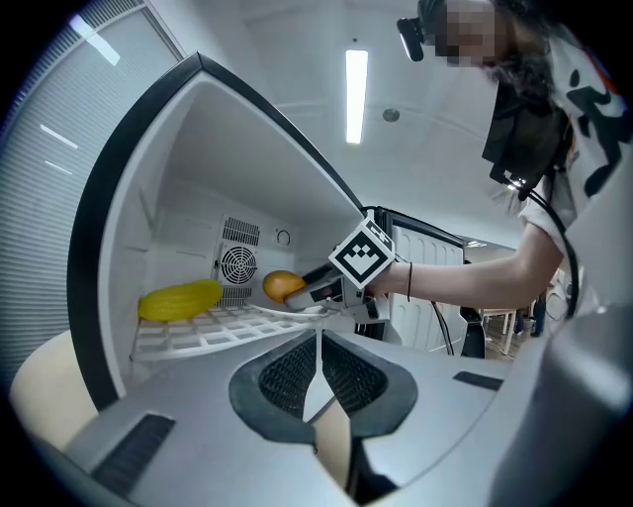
Operator: Could you estimate how far the spot at pixel x=336, y=356 is from the camera? No need to be exact.
Robot: 8 centimeters
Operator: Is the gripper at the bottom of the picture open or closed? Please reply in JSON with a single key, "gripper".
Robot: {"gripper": "closed"}
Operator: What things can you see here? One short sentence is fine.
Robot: I can see a small open fridge with a white rack, a long yellow item, a round orange item, a person reaching in with a hand-held device, and a black-and-white marker.
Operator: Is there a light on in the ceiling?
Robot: Yes, there is.
Operator: What's nearer the camera in this picture, the spot at pixel x=264, y=241 or the spot at pixel x=342, y=164?
Robot: The spot at pixel x=264, y=241
Operator: Find the depth of the rack at x=197, y=332. No need to be exact.
Robot: 13 centimeters
